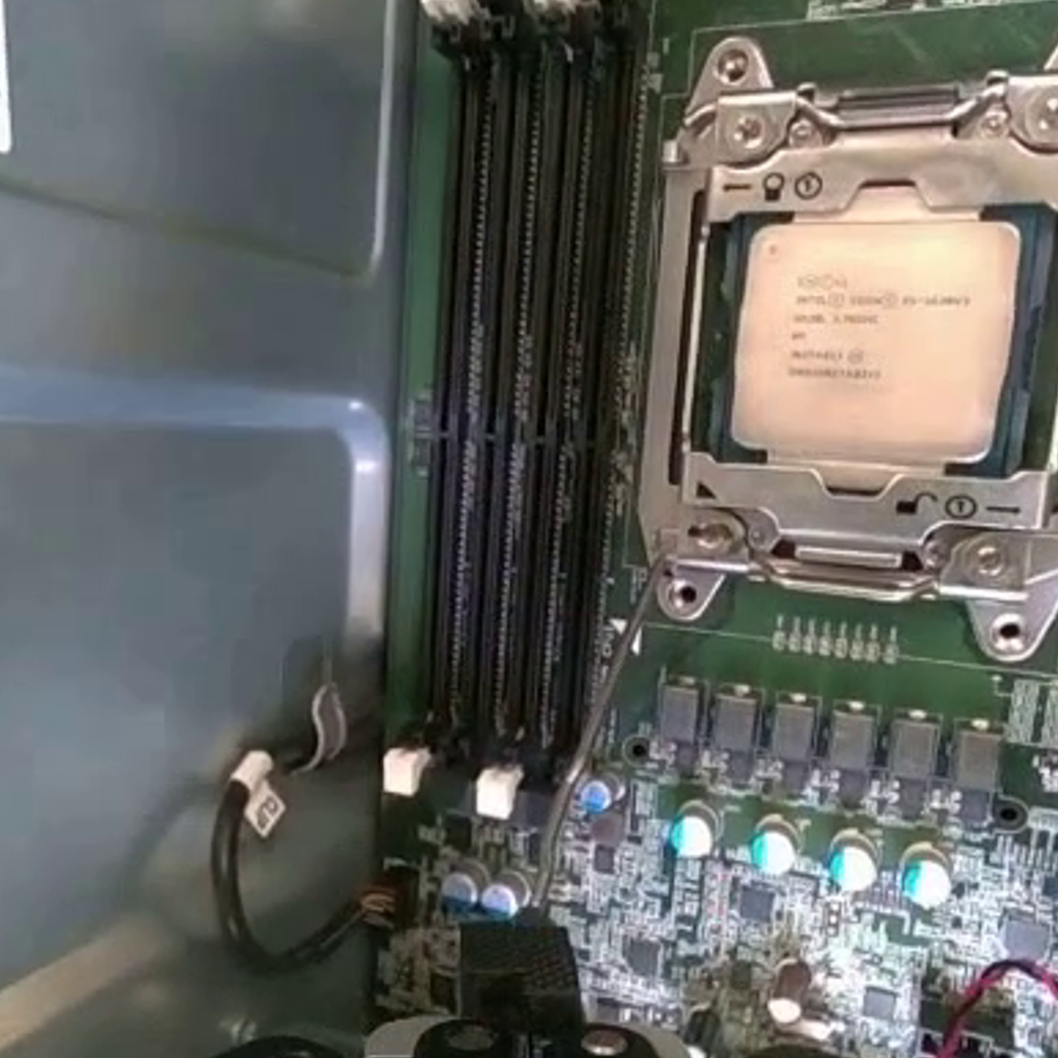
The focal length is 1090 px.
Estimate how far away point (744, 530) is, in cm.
19.5
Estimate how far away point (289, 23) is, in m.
0.178
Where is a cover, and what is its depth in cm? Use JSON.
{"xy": [864, 527], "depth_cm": 18.5}
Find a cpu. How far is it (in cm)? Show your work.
Location: (872, 300)
Edges: (738, 332), (1009, 349)
Apparent size = √((1009 - 738)² + (349 - 332)²) = 272 px
True size ≈ 4.2 cm
Depth = focal length · true size / apparent size = 1090 · 4.2 / 272 = 16.8 cm
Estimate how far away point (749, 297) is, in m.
0.185
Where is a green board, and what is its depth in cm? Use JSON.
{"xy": [840, 867], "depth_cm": 19.3}
